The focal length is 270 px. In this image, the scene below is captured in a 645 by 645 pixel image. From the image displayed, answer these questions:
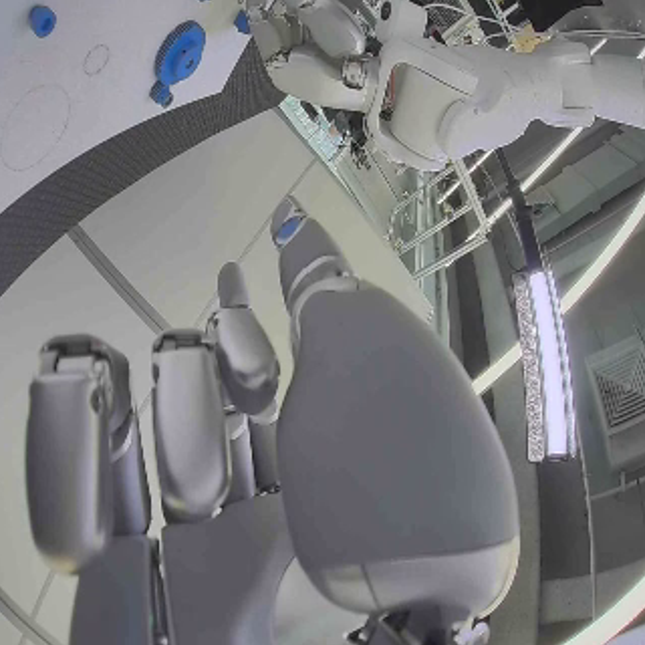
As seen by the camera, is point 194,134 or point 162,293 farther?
point 162,293

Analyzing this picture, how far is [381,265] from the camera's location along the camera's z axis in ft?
4.61

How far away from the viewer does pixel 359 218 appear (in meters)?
1.34

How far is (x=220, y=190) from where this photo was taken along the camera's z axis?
1.03 m

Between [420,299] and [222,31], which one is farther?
[420,299]

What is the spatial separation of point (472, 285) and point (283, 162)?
2638mm

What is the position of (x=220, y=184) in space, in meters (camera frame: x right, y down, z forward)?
(-0.416, -0.463, 1.027)

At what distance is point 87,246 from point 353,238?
1163mm

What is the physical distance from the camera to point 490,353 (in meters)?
2.59

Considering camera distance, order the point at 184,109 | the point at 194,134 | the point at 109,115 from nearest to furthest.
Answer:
the point at 109,115, the point at 184,109, the point at 194,134

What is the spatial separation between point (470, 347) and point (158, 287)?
114.95 inches

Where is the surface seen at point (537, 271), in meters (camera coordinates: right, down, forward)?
(0.552, -0.107, 0.577)

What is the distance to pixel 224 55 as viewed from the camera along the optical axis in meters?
0.30

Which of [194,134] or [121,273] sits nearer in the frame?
[194,134]

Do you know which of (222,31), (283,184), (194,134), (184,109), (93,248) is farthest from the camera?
(283,184)

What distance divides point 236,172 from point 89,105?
100.3 centimetres

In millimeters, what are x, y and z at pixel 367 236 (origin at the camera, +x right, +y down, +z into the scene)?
(236, -353, 1375)

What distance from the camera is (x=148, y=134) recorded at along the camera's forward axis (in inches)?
11.53

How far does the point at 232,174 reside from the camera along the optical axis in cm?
106.4

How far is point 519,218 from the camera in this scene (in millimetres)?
628

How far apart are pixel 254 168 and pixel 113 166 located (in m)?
0.96

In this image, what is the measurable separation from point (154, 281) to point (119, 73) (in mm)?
764

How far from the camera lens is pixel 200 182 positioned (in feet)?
3.15
